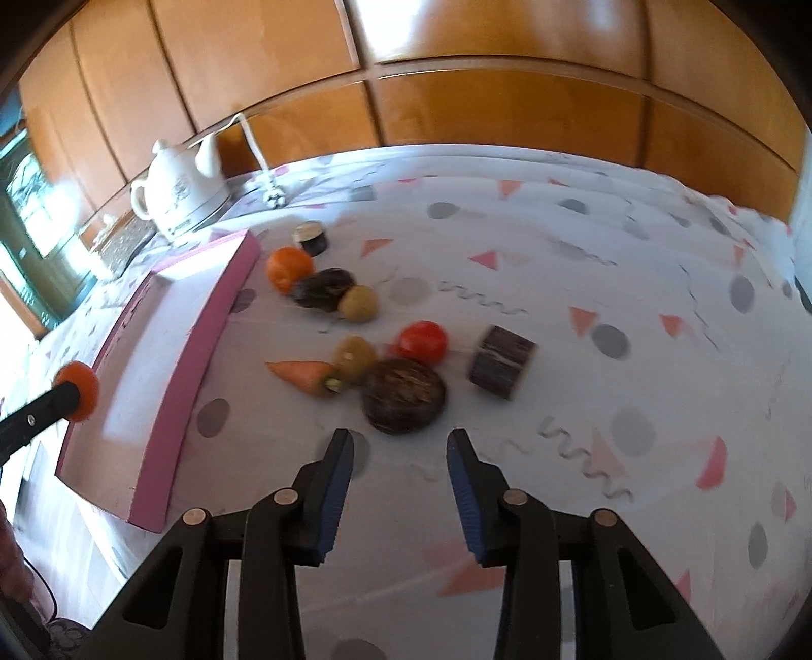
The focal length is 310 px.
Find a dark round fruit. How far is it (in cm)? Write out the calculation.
Location: (404, 393)
Endpoints: (362, 398), (446, 394)
Apparent size = √((446 − 362)² + (398 − 394)²) = 84 px
Real size ≈ 4.4 cm
Distance from the camera = focal length × real size ÷ apparent size = 310 × 4.4 ÷ 84 = 16.2 cm
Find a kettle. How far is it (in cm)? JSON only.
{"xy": [184, 186], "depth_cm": 36.5}
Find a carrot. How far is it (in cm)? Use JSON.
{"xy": [317, 379], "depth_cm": 17.4}
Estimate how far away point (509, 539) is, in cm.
6.1
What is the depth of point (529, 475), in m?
0.140
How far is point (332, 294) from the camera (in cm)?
21.3
